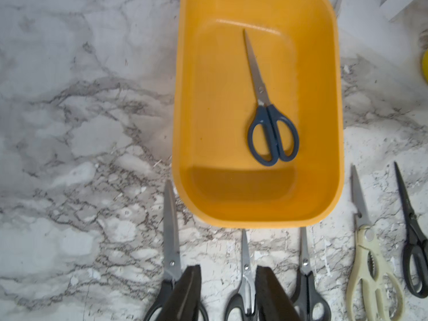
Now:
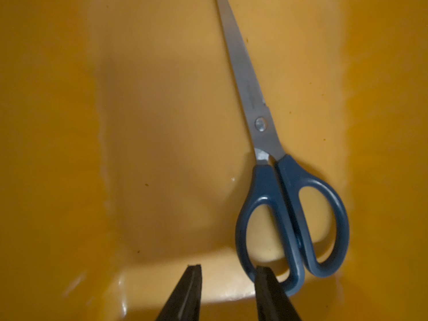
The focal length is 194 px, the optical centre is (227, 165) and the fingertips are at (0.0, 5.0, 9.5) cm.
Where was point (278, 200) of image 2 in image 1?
[267, 122]
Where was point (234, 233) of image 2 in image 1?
[246, 137]
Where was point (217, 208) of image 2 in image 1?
[239, 126]
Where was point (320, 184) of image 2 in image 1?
[286, 120]
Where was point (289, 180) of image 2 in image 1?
[272, 114]
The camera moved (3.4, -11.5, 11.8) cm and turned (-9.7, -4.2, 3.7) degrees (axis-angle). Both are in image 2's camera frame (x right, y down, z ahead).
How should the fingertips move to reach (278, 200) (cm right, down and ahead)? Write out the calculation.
Same point in image 1: (267, 122)
Lens distortion: small
Without the rotation = (267, 122) rotated by (9.7, 4.2, -3.7) degrees = (281, 81)
Parallax in y = 81 − 200 = -119 px
Pixels from centre = 81 − 165 = -84 px
Depth = (focal length × move down − pixels from centre × move ahead) / parallax = (194 × (-11.5) − (-84) × 11.8) / (-119) = (-2231 − (-991.2)) / (-119) = -1239.8 / (-119) = 10.4 cm
Right of the camera ≈ 2.7 cm
Down from the camera ≈ 1.7 cm
Offset = (right, down, depth) − fingertips = (2.7, 1.7, 10.4) − (0.0, 5.0, 9.5) = (2.7, -3.3, 0.9) cm
Between the fingers? no
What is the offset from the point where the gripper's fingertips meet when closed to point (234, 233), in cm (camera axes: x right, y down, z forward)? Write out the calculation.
Same point in image 1: (246, 137)
Lens distortion: small
Without the rotation = (246, 137) rotated by (9.7, 4.2, -3.7) degrees = (259, 100)
Parallax in y = 100 − 233 = -133 px
Pixels from centre = 100 − 165 = -65 px
Depth = (focal length × move down − pixels from centre × move ahead) / parallax = (194 × (-11.5) − (-65) × 11.8) / (-133) = (-2231 − (-767)) / (-133) = -1464 / (-133) = 11.0 cm
Right of the camera ≈ 0.4 cm
Down from the camera ≈ 3.6 cm
Offset = (right, down, depth) − fingertips = (0.4, 3.6, 11.0) − (0.0, 5.0, 9.5) = (0.4, -1.4, 1.5) cm
Between the fingers? no
